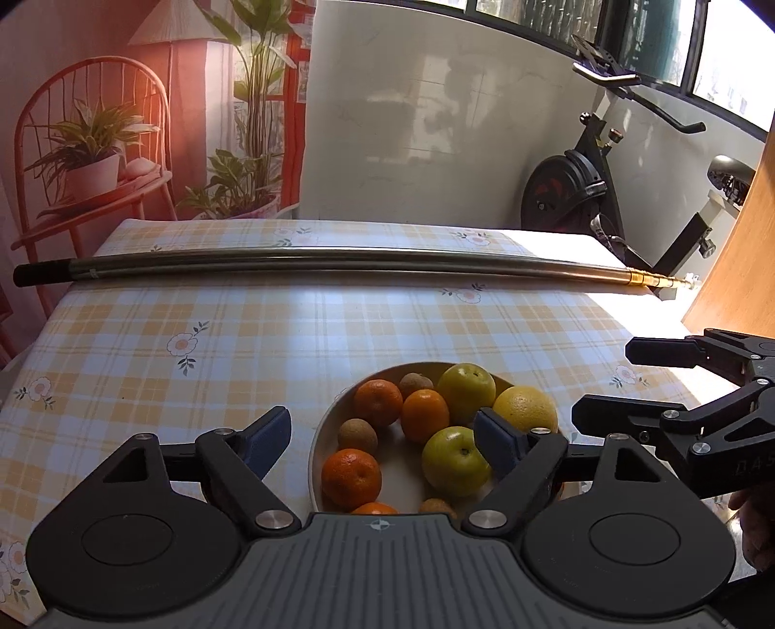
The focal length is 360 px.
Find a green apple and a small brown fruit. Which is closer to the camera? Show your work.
Green apple: at (456, 468), depth: about 20.8 cm
Small brown fruit: at (356, 433), depth: about 23.7 cm
Comparison: 20.8 < 23.7
Closer to the camera: green apple
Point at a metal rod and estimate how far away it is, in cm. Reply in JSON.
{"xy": [262, 258], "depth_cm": 39.7}
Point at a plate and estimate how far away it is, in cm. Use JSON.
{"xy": [405, 486], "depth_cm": 23.9}
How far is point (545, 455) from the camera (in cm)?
8.4
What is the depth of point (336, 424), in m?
0.249
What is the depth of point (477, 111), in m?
1.298
